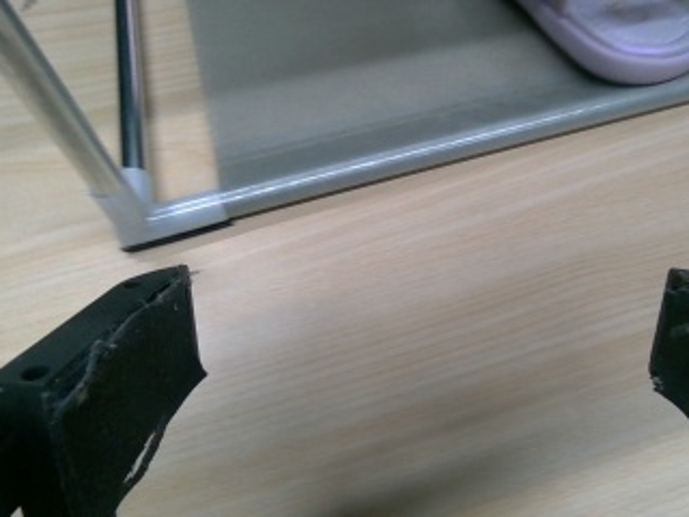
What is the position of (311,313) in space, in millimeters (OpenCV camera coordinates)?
(-11, 18, 154)

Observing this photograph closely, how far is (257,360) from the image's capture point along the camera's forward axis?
148 millimetres

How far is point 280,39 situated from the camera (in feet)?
0.713

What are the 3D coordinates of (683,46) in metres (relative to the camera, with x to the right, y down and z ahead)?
(0.132, -0.083, 0.170)

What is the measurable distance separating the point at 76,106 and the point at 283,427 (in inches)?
4.10

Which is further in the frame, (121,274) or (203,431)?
(121,274)

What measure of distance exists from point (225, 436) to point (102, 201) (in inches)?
3.17

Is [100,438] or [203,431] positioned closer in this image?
[100,438]

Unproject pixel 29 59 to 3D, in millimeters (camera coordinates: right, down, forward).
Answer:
(-72, -46, 113)

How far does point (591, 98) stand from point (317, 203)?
0.388 ft

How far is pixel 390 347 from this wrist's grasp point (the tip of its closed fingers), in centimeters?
4.0

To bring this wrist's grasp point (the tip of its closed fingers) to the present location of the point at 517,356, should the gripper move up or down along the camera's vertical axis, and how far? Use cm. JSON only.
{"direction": "down", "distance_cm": 2.3}

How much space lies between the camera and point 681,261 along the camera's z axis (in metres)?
0.151

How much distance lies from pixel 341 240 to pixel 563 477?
10.0 centimetres

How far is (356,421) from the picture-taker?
13.6 centimetres

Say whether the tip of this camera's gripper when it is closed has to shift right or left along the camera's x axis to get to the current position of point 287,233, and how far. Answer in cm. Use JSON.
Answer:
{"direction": "left", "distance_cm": 3.9}

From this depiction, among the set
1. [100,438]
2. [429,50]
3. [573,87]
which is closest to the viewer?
[100,438]

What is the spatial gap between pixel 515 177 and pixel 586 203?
0.090 feet

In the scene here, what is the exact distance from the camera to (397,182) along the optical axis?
177mm

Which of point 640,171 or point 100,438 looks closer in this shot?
point 100,438

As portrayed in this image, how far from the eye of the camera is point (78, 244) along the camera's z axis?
0.571 ft

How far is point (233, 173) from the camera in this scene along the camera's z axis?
175mm

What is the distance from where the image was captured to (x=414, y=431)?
134mm

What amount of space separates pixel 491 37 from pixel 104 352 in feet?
0.687

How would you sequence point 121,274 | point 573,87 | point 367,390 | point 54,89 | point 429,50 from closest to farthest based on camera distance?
point 54,89, point 367,390, point 121,274, point 573,87, point 429,50

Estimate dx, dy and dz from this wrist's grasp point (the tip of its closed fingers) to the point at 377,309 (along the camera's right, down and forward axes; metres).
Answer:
(-0.007, 0.009, 0.041)

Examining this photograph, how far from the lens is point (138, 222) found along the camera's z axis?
0.162 metres
